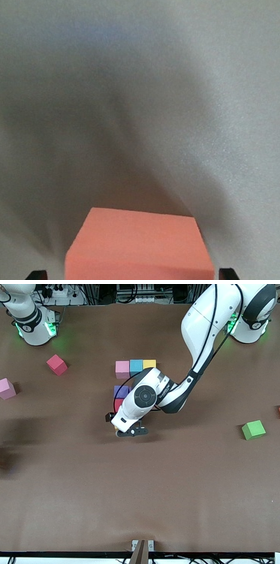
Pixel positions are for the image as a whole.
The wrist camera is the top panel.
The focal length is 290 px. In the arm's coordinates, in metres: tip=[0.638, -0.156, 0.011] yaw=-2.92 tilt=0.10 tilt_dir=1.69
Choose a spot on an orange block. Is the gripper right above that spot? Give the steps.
Orange block: at (135, 263)
Spot straight below the gripper: (134, 272)
Gap right in the picture ~ 0.004 m
Gap up in the picture ~ 0.031 m
Picture right, in the arm's axes = (cos(yaw), sin(yaw)) = (cos(-2.92), sin(-2.92)) = (-0.976, -0.220)
Picture up, in the arm's axes = (-sin(yaw), cos(yaw)) = (0.220, -0.976)
Move = gap right * picture right + gap up * picture up = 0.004 * (-0.976, -0.220) + 0.031 * (0.220, -0.976) = (0.003, -0.031) m
Goal = tip + move = (0.638, -0.156) + (0.003, -0.031) = (0.641, -0.187) m
Distance to move = sqrt(0.003**2 + (-0.031)**2) = 0.031 m
Lined up (within 0.02 m)? 0.031 >= 0.02, so no
